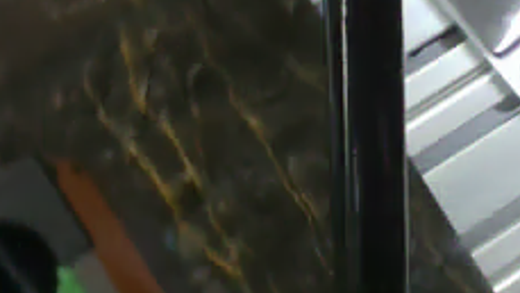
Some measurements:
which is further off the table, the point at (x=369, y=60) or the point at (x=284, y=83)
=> The point at (x=369, y=60).
